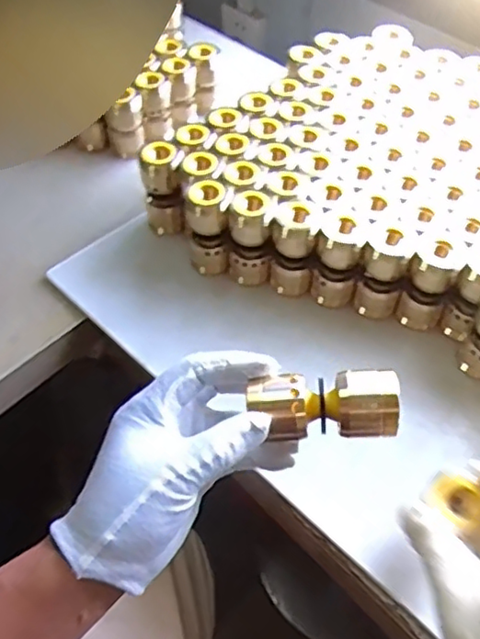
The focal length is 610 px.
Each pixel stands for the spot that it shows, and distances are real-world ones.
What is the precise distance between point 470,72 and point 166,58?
1.142 feet

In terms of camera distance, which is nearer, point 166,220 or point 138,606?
point 138,606

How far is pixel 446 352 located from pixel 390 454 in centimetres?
11.6

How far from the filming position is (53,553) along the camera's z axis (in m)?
0.329

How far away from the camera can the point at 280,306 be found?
0.612m

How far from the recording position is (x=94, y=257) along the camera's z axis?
2.042ft

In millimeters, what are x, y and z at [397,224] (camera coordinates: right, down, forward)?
(138, -83, 534)

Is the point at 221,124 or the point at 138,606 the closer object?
the point at 138,606

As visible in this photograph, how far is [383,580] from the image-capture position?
0.441 meters

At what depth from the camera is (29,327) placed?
57.8 cm

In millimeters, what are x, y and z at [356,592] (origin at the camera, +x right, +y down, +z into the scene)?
(86, 203, 442)

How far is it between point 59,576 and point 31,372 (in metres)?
0.282

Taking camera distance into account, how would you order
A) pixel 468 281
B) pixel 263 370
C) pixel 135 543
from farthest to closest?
pixel 468 281 > pixel 263 370 > pixel 135 543

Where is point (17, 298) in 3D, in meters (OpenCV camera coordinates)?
(-0.212, -0.019, 0.597)

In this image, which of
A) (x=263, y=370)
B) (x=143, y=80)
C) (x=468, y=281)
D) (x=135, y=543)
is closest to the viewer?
(x=135, y=543)

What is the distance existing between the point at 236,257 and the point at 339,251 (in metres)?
0.103

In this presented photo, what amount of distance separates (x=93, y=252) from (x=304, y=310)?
0.221 meters

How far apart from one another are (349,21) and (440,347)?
23.61 inches

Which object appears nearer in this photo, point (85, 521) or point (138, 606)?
point (85, 521)

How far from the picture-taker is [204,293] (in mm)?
613

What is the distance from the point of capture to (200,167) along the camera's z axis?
586 mm

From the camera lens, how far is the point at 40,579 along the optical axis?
32.2 cm

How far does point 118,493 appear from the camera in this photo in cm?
32.5
